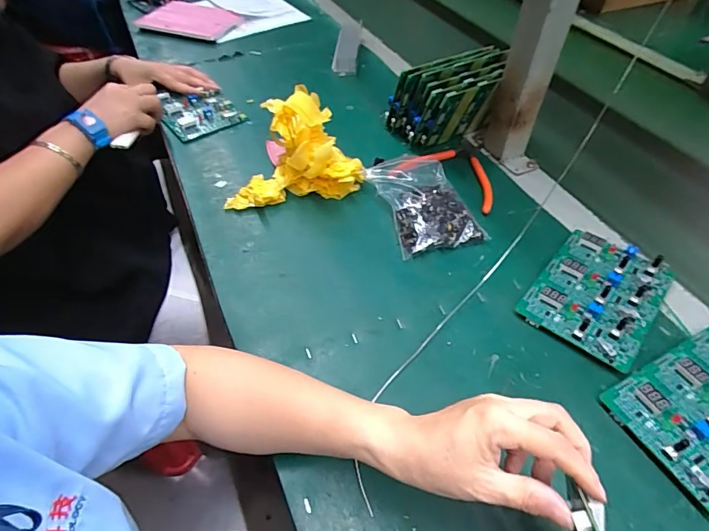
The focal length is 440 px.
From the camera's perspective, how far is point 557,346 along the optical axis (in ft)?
1.339

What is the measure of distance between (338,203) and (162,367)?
292mm

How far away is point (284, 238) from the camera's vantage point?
0.498 m

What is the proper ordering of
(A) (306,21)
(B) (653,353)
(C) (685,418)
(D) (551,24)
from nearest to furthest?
(C) (685,418) < (B) (653,353) < (D) (551,24) < (A) (306,21)

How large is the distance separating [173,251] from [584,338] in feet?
2.103

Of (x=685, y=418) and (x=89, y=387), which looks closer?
(x=89, y=387)

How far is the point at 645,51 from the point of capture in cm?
81.6

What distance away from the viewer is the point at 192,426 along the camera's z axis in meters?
0.332

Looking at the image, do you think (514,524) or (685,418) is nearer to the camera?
(514,524)

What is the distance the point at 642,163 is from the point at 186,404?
2.009ft

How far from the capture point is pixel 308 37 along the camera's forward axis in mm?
817

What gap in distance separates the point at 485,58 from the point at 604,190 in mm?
225

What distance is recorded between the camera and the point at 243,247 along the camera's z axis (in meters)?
0.484

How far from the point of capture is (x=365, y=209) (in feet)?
1.751

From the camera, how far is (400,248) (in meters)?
0.485

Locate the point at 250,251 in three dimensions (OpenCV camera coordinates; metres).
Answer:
(-0.114, -0.015, 0.481)

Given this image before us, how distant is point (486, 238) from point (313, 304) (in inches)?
8.23

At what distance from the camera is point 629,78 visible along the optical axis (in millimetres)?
760

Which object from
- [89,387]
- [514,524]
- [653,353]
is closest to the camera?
[89,387]

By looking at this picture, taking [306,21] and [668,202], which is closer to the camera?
[668,202]

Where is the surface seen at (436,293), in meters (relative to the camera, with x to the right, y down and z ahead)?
(0.084, 0.029, 0.451)

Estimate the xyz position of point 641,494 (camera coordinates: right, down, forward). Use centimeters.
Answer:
(21.7, 17.3, 33.1)

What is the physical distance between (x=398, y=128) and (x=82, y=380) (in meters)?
0.493
